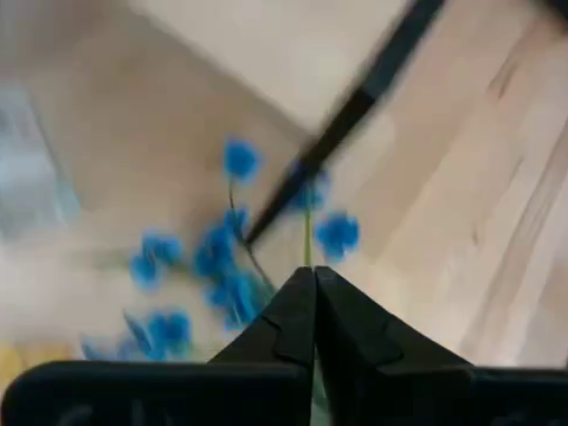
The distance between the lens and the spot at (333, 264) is 297 millimeters.
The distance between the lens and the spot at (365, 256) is 308 millimeters.
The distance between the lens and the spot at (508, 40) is 466 millimeters.
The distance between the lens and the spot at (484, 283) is 339 millimeters.
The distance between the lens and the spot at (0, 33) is 268 millimeters.
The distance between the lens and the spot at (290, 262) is 286 millimeters.
